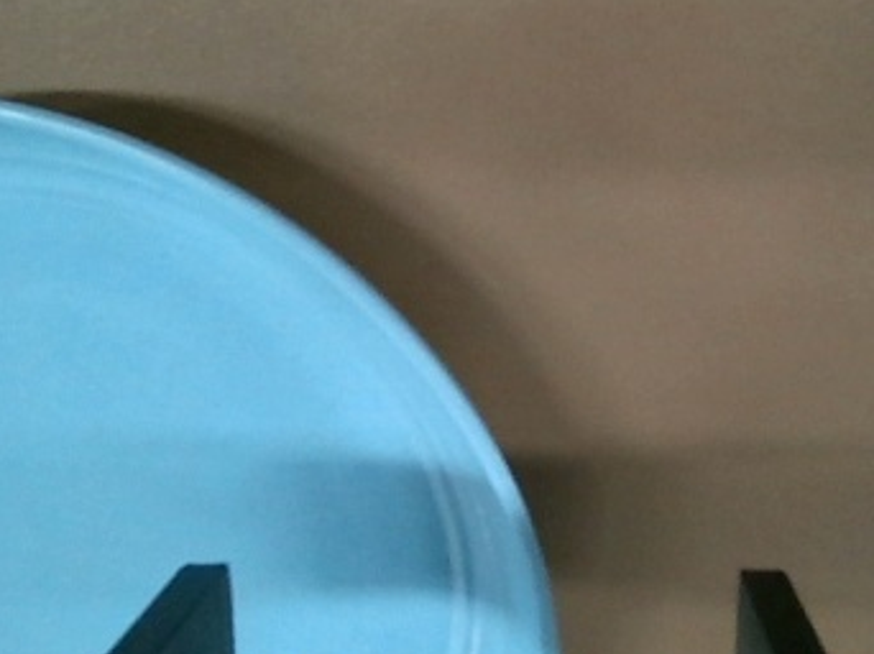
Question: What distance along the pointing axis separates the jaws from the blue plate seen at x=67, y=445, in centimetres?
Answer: 2.2 cm.

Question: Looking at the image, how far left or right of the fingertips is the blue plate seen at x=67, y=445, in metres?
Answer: 0.080 m to the left.

